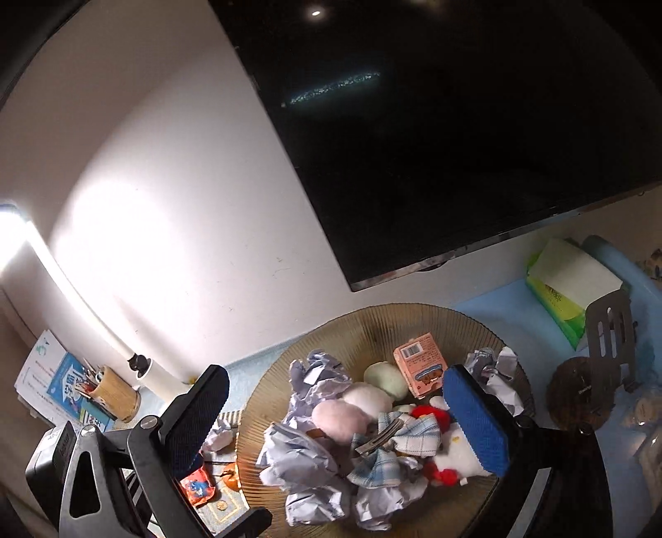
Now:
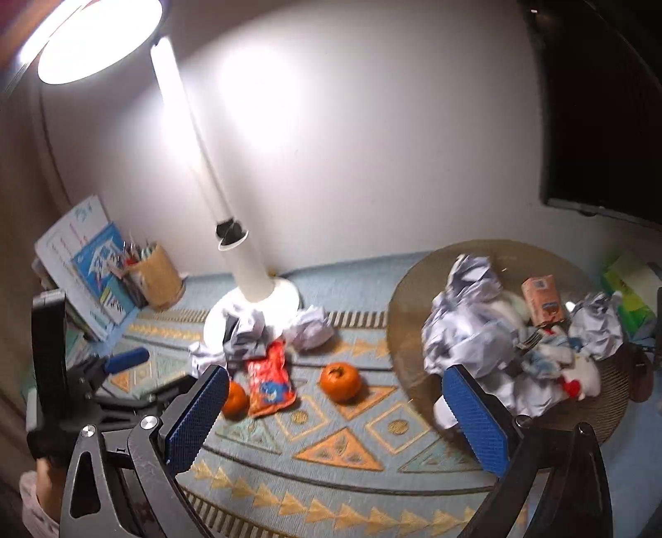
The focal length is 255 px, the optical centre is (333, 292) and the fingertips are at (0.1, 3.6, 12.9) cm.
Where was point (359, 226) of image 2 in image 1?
[234, 331]
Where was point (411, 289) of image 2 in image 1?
[271, 389]
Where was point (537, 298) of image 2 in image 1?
[408, 369]
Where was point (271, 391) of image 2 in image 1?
[198, 488]
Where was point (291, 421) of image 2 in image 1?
[217, 509]
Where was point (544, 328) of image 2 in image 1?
[419, 403]
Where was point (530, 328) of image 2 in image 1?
[394, 412]
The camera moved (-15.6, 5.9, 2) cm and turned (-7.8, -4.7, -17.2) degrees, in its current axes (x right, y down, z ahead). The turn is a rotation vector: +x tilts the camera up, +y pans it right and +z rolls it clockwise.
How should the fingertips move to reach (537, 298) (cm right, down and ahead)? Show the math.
Match in image 1: (408, 369)
Lens distortion: too large to triangulate
Depth by eye ≈ 21.7 cm
Right of the camera ≈ 22.8 cm
Down from the camera ≈ 0.6 cm
From the fingertips = (right, down, depth) - fingertips = (22.8, 0.6, 21.7) - (0.1, 3.6, 12.9) = (22.7, -3.0, 8.8) cm
Between the fingers? no
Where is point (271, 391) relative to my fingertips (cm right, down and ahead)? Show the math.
Match in image 1: (198, 488)
Lens distortion: too large to triangulate
Depth by eye ≈ 25.1 cm
Right of the camera ≈ -6.7 cm
Down from the camera ≈ 10.6 cm
From the fingertips = (right, down, depth) - fingertips = (-6.7, 10.6, 25.1) - (0.1, 3.6, 12.9) = (-6.8, 7.0, 12.2) cm
Between the fingers? no
